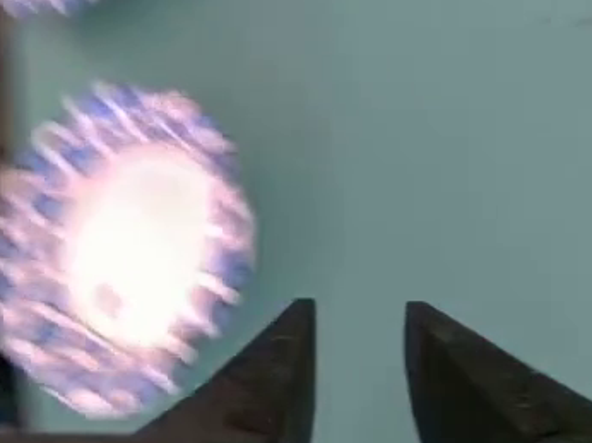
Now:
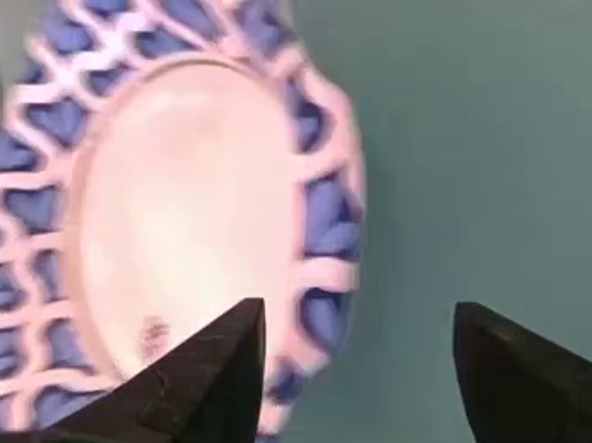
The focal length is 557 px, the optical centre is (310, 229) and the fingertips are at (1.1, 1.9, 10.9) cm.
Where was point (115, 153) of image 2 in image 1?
[113, 186]
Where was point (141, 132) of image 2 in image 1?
[132, 178]
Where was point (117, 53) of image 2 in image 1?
[131, 131]
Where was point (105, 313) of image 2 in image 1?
[79, 280]
